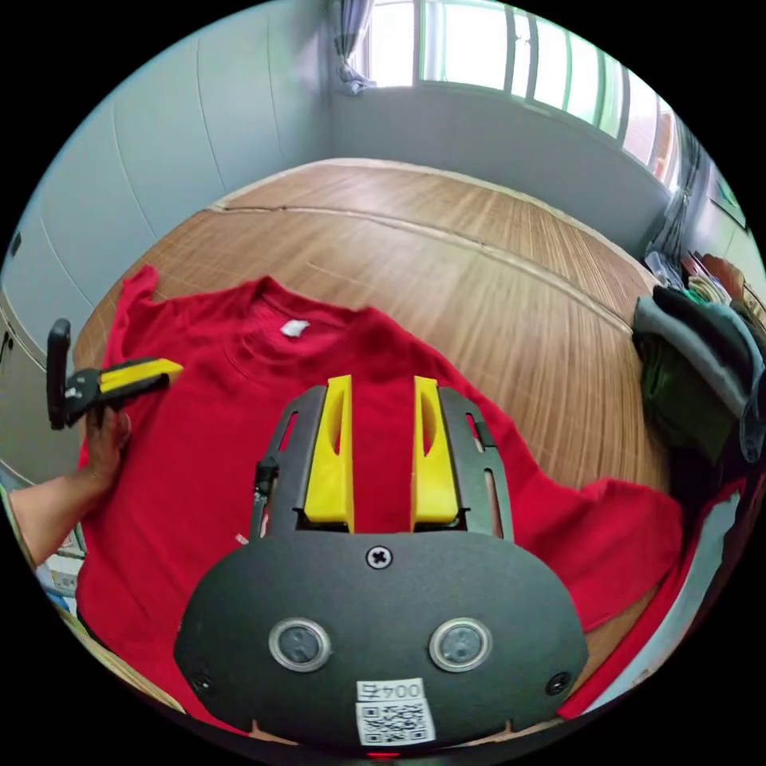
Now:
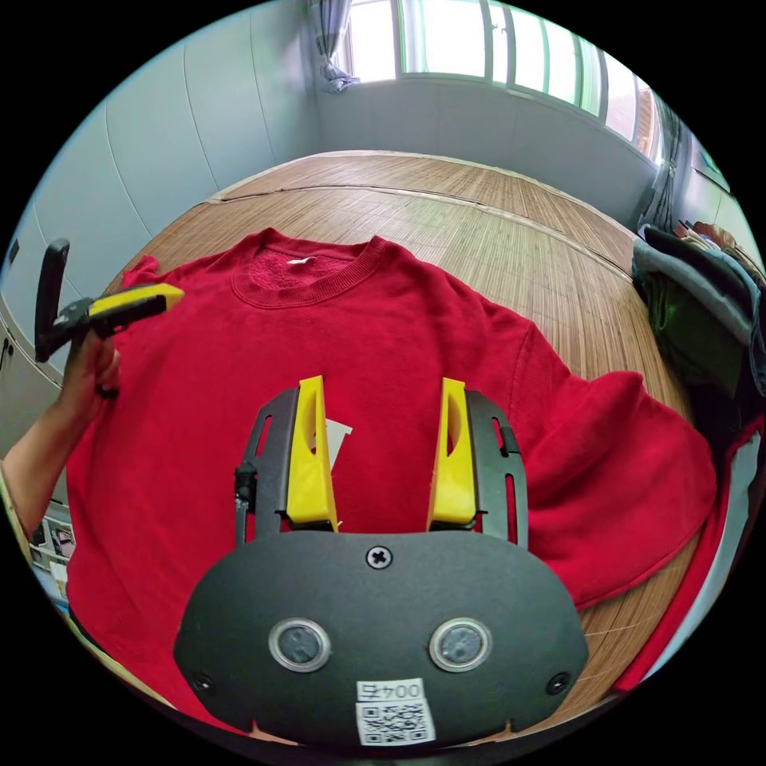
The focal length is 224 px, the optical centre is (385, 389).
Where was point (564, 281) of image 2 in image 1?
[558, 347]
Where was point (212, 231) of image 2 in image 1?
[211, 253]
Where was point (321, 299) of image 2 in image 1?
[311, 379]
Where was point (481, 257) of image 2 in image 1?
[475, 320]
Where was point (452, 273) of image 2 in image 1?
[443, 346]
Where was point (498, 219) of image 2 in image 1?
[500, 266]
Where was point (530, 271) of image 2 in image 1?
[523, 338]
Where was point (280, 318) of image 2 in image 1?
[274, 393]
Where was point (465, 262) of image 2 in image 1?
[458, 328]
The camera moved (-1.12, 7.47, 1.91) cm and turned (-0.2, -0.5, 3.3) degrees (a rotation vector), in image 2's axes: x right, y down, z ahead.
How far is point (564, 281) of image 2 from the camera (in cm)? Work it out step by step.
Same point in image 1: (558, 347)
Lens distortion: too large to triangulate
Estimated depth ≈ 22.3 cm
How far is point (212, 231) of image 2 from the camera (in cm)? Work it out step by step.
Same point in image 1: (211, 253)
Lens distortion: too large to triangulate
Estimated depth ≈ 34.5 cm
